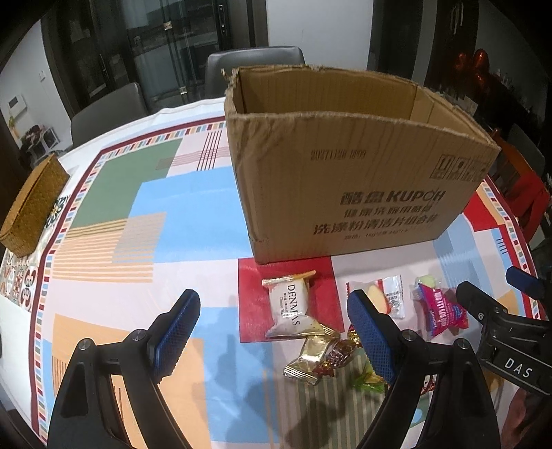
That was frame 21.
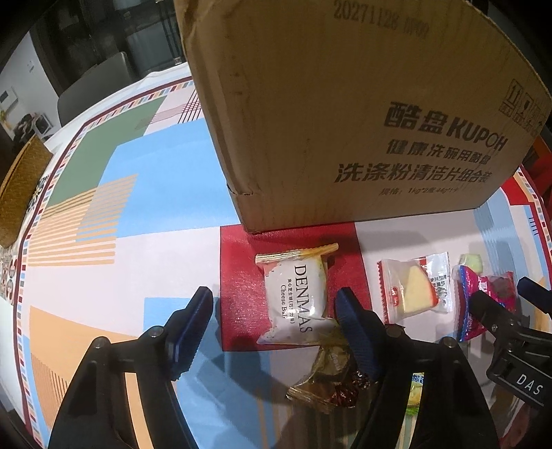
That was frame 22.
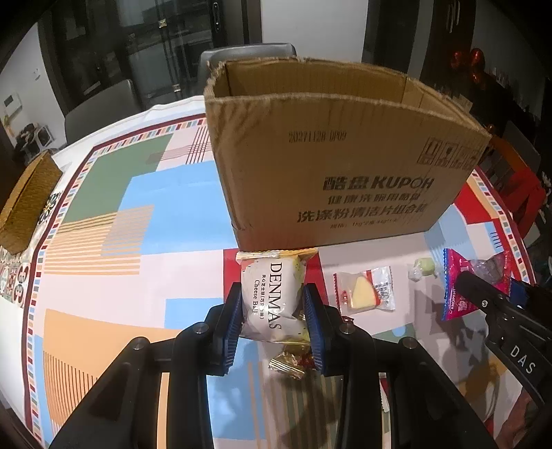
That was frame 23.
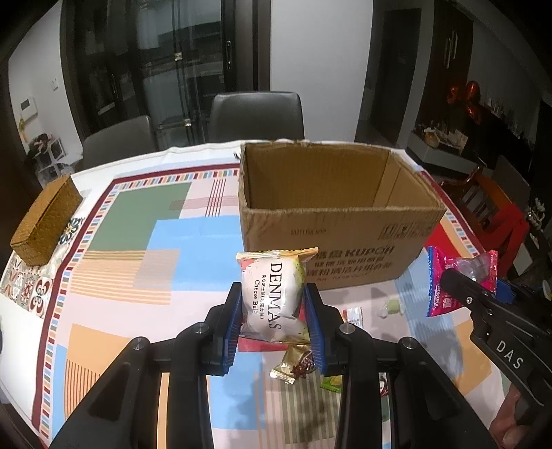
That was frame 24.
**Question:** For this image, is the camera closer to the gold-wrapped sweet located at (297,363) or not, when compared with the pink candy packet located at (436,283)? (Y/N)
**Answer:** N.

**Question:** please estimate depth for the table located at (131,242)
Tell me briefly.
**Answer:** 13.3 inches or so.

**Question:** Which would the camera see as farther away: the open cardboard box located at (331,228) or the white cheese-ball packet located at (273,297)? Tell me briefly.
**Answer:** The open cardboard box is the farther one.

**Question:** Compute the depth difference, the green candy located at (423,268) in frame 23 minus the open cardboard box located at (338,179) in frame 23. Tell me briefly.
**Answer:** 2.2 inches behind.

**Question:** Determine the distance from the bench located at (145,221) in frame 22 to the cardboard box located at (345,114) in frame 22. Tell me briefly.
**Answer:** That's roughly 6.6 inches.

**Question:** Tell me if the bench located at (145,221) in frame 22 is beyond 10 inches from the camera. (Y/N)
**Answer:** N.

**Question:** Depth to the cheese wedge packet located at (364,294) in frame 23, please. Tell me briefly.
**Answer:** That's 6.9 inches.

